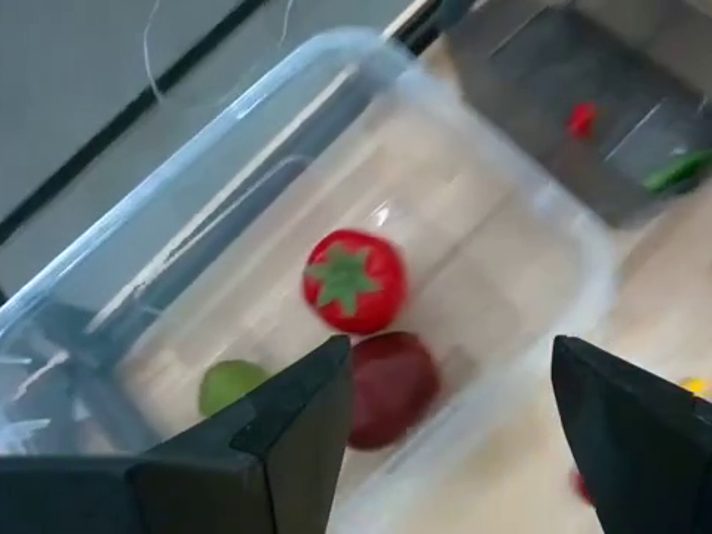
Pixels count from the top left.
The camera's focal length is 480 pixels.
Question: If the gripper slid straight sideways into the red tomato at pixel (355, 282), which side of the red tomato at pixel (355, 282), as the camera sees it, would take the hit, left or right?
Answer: Right

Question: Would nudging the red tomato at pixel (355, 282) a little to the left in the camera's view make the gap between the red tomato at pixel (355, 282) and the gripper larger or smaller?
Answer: Larger

